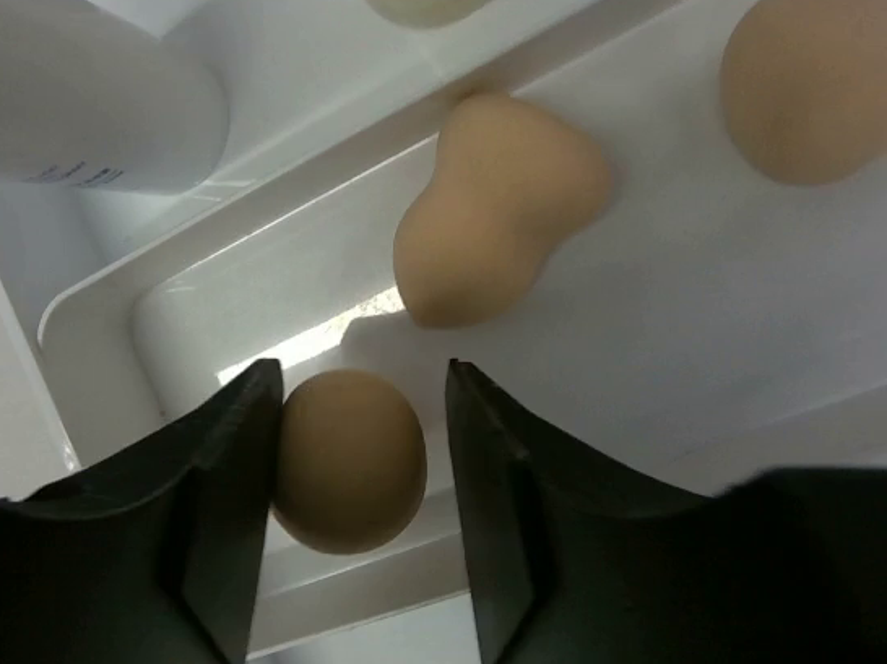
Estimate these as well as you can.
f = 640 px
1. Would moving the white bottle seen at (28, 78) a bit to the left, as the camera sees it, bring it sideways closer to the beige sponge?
no
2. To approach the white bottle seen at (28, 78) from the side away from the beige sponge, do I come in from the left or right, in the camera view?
left
